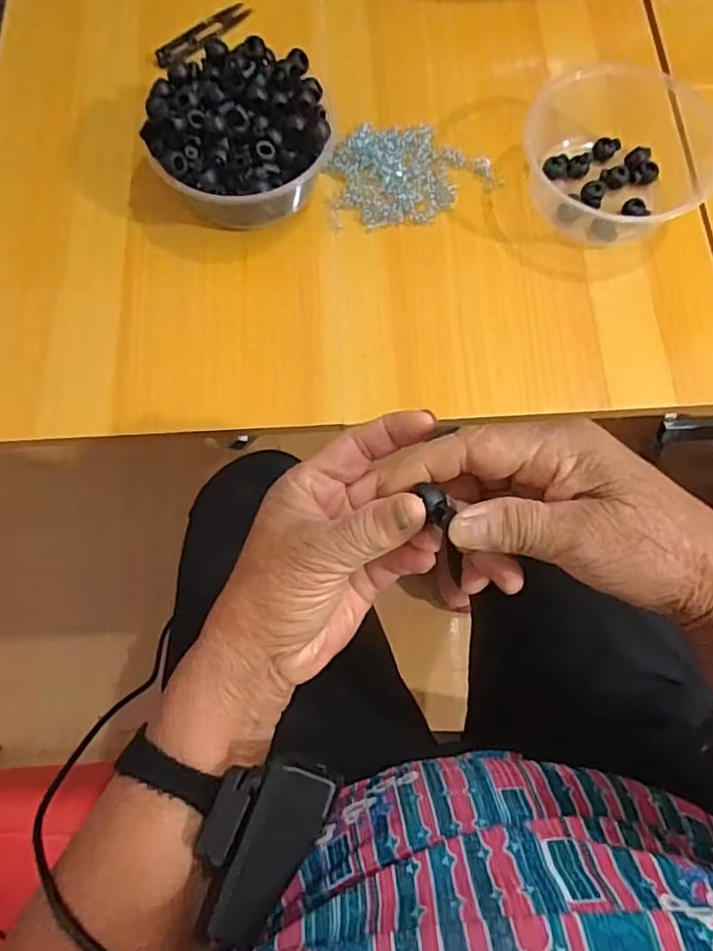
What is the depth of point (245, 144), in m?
0.43
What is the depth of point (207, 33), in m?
0.55
